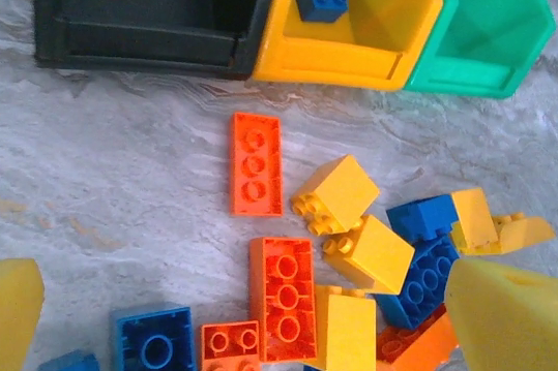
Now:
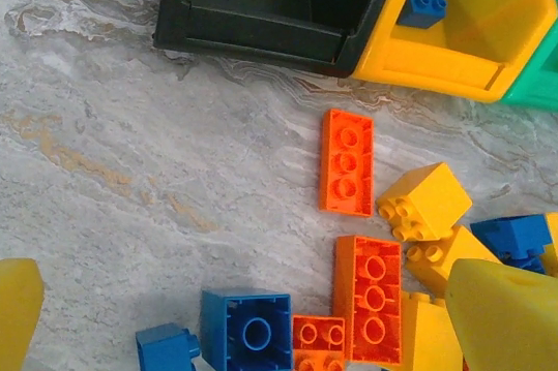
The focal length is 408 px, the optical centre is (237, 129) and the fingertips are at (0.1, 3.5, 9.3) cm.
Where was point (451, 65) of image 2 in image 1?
[350, 58]
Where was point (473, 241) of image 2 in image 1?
[382, 228]
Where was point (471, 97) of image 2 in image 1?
[375, 87]
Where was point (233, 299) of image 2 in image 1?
[128, 320]
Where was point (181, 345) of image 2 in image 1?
out of view
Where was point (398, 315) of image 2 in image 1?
[312, 310]
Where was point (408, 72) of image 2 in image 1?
[308, 69]
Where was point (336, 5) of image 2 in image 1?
[232, 8]
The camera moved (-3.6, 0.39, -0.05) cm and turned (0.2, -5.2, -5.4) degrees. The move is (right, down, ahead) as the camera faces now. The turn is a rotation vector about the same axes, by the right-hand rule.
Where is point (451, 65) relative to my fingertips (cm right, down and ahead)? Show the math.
Match in image 1: (350, 58)
Lens distortion: small
With the camera's turn undone = (350, 58) rotated by (-0.2, 5.2, 5.4) degrees = (397, 70)
Parallax in x = 397 - 451 = -54 px
Pixels from centre = 397 - 237 = 160 px
Depth = (focal length * move right - pixels from centre * move ahead) / parallax = (408 * (-3.6) - 160 * (-0.05)) / (-54) = (-1468.8 - (-8)) / (-54) = -1460.8 / (-54) = 27.1 cm
Right of the camera ~ 14.4 cm
Down from the camera ~ -4.3 cm
From the fingertips = (right, down, depth) - fingertips = (14.4, -4.3, 27.1) - (0.1, 3.5, 9.3) = (14.3, -7.8, 17.8) cm
Would closing now pinch that exact spot? no
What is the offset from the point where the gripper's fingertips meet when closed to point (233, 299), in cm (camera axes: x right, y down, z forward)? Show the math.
Match in image 1: (128, 320)
Lens distortion: small
With the camera's turn undone = (128, 320) rotated by (-0.2, 5.2, 5.4) degrees = (150, 308)
Parallax in x = 150 - 233 = -83 px
Pixels from centre = 150 - 237 = -87 px
Depth = (focal length * move right - pixels from centre * move ahead) / parallax = (408 * (-3.6) - (-87) * (-0.05)) / (-83) = (-1468.8 - 4.35) / (-83) = -1473.15 / (-83) = 17.7 cm
Right of the camera = (x - centre x) * depth / focal length = (233 - 237) * 17.7 / 408 = -0.2 cm
Down from the camera = (y - centre y) * depth / focal length = (299 - 129) * 17.7 / 408 = 7.4 cm
From the fingertips = (right, down, depth) - fingertips = (-0.2, 7.4, 17.7) - (0.1, 3.5, 9.3) = (-0.3, 3.9, 8.4) cm
Would closing now pinch that exact spot? no
